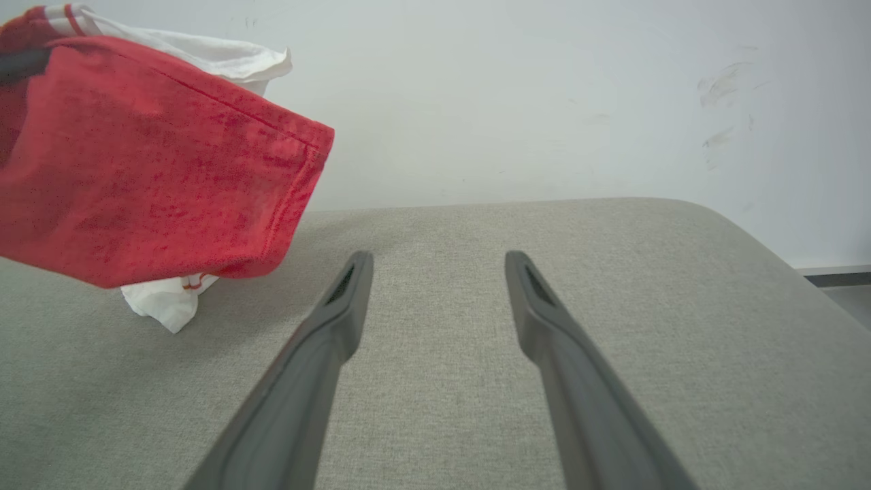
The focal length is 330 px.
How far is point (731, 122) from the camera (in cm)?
54.1
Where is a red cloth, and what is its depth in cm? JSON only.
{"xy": [161, 167], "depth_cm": 22.1}
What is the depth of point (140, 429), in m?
0.220
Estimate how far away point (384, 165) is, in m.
0.607
